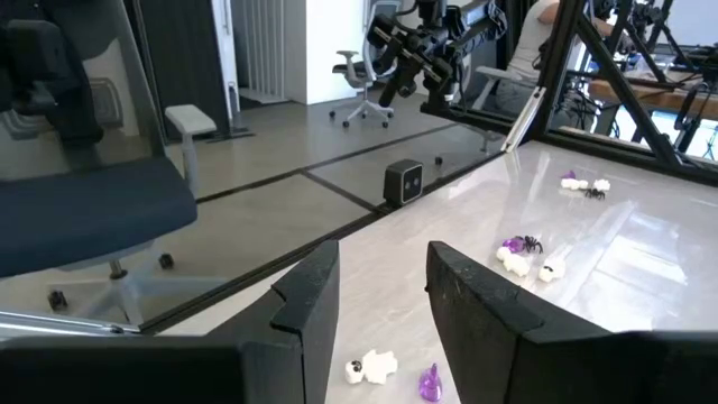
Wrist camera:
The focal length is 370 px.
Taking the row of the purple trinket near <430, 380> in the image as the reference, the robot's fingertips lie above it.
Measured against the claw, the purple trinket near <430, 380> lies right.
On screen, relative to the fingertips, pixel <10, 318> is lower.
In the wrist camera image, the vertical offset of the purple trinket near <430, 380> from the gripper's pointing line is 13.5 cm down.
